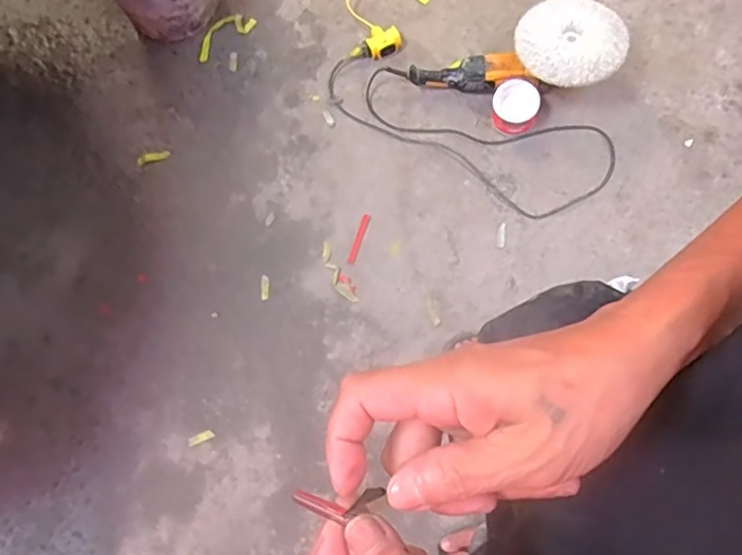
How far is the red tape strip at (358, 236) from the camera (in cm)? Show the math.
Opposite edges: (368, 214), (349, 264)
Physical span ≈ 12.8 cm
Span in pixels = √((368 − 349)² + (264 − 214)²) = 53 px
Focal length ≈ 600 px
Depth = focal length × physical span / span in pixels = 600 × 12.8 / 53 = 144.9 cm
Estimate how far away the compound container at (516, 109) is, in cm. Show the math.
Opposite edges: (516, 78), (516, 134)
Physical span ≈ 13.3 cm
Span in pixels = 134 − 78 = 56 px
Depth = focal length × physical span / span in pixels = 600 × 13.3 / 56 = 142.5 cm
